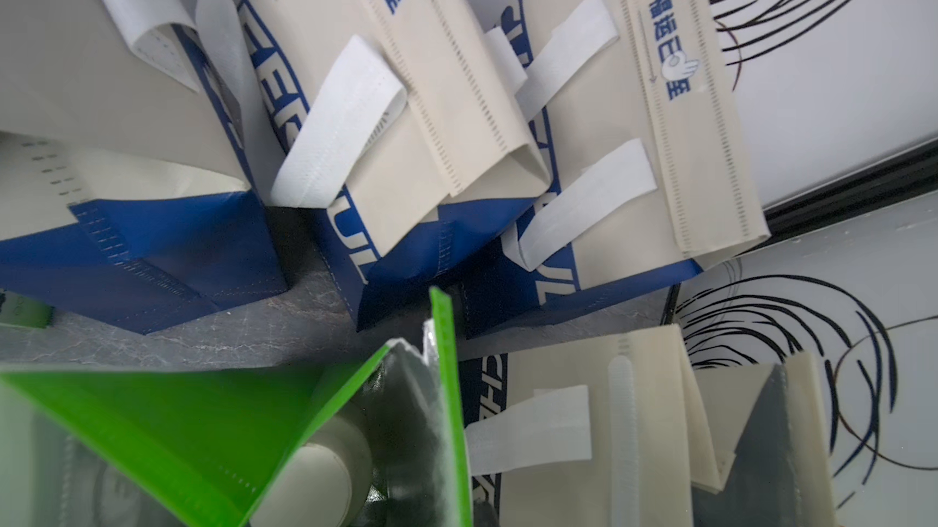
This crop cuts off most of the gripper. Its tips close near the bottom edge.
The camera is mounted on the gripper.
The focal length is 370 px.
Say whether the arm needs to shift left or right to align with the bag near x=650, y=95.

Should be right.

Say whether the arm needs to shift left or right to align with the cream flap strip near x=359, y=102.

Should be left.

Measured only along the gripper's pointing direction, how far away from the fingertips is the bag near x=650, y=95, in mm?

The bag near x=650, y=95 is 155 mm ahead.

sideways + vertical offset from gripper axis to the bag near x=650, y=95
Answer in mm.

The alignment correction needed for the bag near x=650, y=95 in the end effector's frame is 91 mm right and 98 mm up.

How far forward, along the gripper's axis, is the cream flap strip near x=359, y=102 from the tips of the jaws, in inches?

About 4.0 in along the axis.

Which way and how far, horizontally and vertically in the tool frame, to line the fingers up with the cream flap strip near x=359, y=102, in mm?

Move the gripper 46 mm left and 93 mm up.

